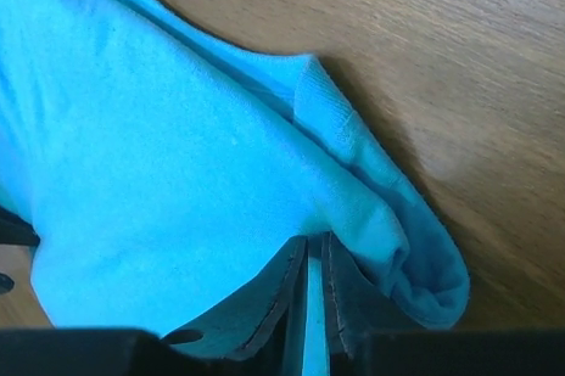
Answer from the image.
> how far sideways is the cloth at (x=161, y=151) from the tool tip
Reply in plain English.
6.1 cm to the left to line up with the cloth.
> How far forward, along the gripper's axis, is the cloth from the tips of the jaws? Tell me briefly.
About 4.8 cm.
